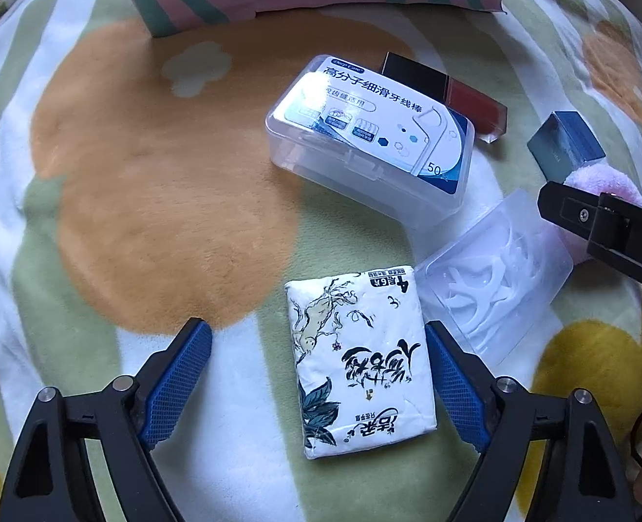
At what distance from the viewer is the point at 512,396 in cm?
6.7

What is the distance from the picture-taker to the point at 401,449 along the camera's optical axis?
0.114 metres

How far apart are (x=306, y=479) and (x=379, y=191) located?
0.132 meters

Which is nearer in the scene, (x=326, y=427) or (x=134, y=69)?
(x=326, y=427)

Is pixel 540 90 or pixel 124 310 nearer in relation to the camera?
pixel 124 310

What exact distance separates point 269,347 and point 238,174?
82 millimetres

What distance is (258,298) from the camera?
4.95 inches

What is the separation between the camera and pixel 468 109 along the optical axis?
14.0cm

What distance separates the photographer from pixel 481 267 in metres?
0.123

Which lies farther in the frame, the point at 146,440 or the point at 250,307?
the point at 250,307

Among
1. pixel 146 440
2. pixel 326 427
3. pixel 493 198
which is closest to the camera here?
pixel 146 440

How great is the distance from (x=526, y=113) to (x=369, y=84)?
5.53 inches

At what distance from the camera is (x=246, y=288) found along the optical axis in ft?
0.416

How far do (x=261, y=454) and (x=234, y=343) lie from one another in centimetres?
5.2

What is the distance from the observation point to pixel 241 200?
0.135 m

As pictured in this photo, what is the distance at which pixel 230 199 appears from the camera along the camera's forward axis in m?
0.135

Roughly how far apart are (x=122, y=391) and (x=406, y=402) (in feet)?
0.314

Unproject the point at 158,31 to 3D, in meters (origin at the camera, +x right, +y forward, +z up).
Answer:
(-0.119, 0.147, 0.167)

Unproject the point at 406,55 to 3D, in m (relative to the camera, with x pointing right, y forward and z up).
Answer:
(0.059, 0.162, 0.137)

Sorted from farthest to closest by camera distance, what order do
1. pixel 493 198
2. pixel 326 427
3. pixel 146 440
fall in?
pixel 493 198 → pixel 326 427 → pixel 146 440

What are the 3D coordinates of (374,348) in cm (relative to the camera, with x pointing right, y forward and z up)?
(1.9, 10.2, -3.1)

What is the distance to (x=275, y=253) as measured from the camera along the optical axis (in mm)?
132

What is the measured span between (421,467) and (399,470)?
0.011 m
